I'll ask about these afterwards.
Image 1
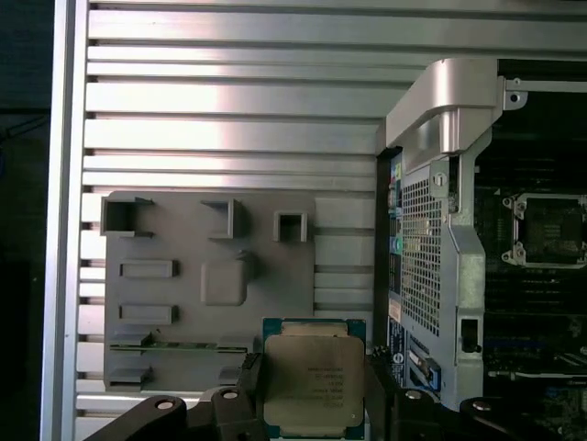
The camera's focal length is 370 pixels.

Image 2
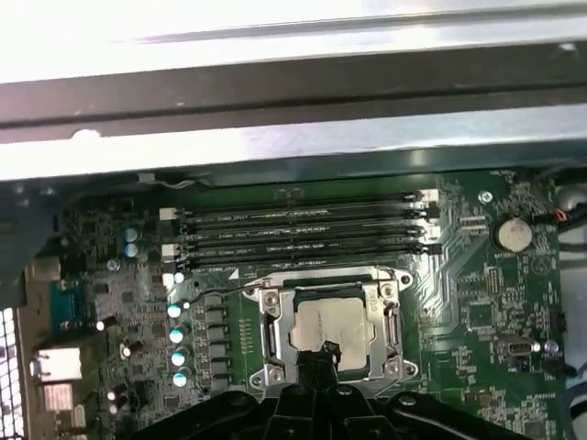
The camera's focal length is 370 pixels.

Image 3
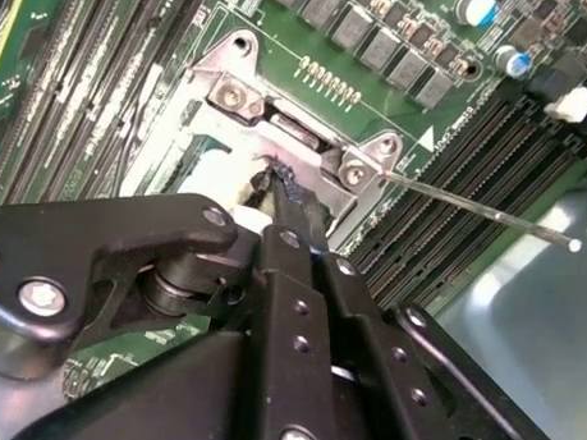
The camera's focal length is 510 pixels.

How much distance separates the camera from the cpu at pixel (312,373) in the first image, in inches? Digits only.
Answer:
6.0
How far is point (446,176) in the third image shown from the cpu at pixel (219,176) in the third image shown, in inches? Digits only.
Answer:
3.0
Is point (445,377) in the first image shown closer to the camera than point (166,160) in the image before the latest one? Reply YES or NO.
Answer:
NO
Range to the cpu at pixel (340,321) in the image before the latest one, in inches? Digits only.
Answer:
8.4
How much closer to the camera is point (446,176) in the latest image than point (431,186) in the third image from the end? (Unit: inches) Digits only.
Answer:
2.3
